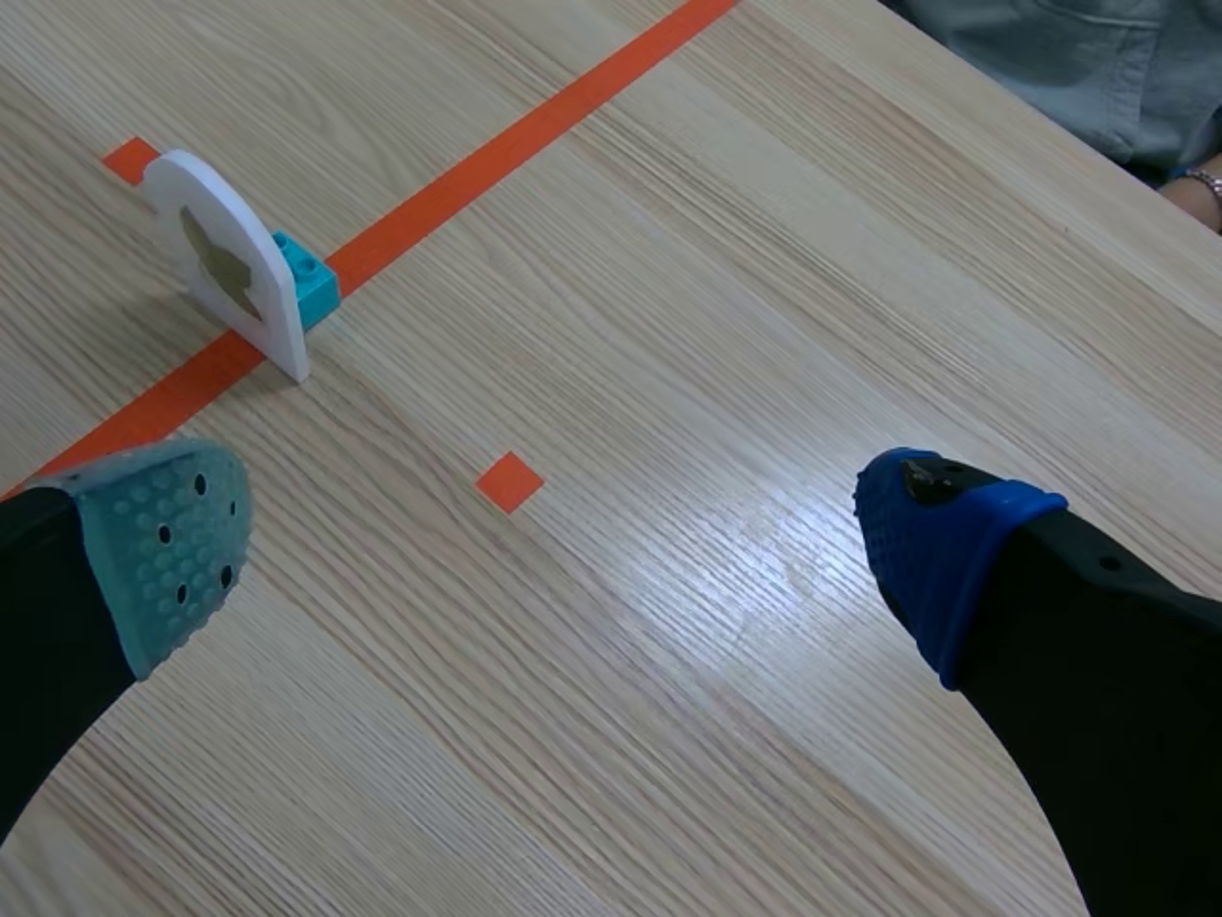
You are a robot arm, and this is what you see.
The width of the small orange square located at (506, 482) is 0.8 in.
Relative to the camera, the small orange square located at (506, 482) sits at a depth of 12.0 in.
